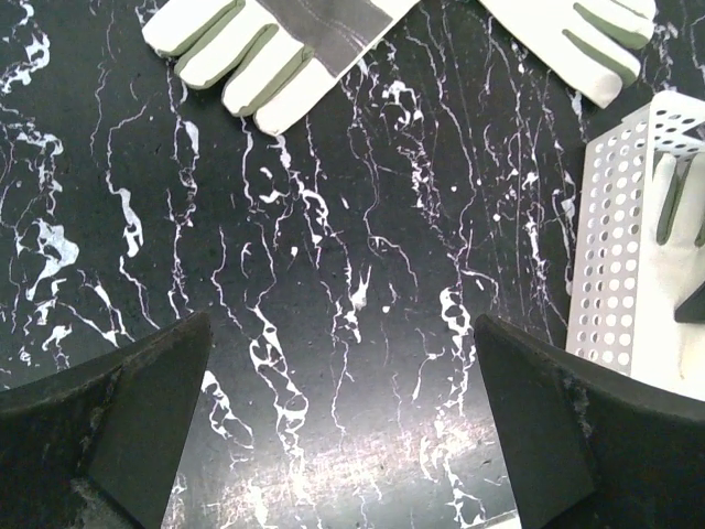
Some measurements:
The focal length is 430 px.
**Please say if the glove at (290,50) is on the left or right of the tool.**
left

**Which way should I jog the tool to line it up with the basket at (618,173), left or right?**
right

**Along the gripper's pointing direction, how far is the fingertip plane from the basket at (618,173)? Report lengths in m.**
0.22 metres

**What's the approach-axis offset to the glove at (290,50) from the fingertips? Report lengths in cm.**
29 centimetres

